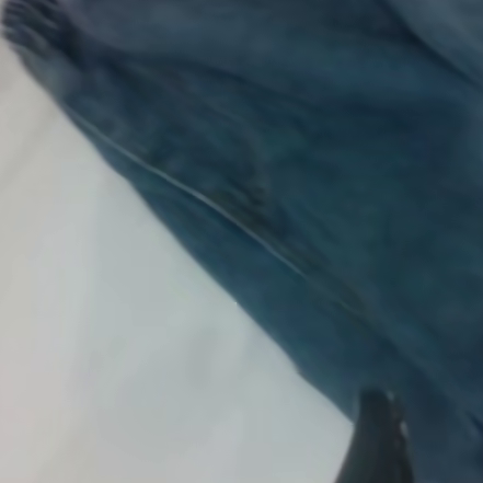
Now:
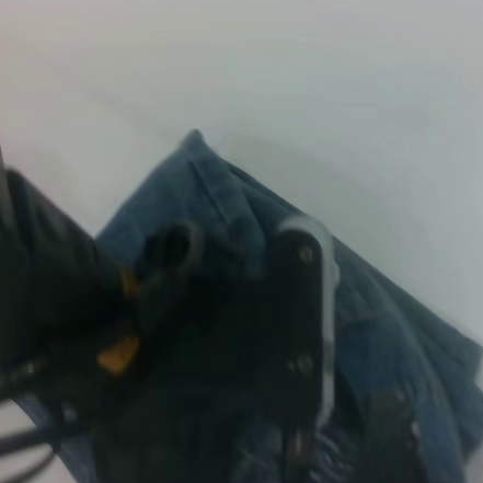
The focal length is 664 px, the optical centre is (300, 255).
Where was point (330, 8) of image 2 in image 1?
out of view
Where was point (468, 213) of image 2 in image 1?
out of view
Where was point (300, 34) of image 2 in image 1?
out of view
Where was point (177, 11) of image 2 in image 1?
out of view
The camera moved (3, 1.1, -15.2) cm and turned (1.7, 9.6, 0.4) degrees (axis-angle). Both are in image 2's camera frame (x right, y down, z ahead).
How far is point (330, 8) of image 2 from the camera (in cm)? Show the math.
Same point in image 1: out of view, so can't triangulate
Depth ~ 48.9 cm
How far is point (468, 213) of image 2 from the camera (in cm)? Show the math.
Same point in image 1: out of view, so can't triangulate
Depth ~ 41.6 cm
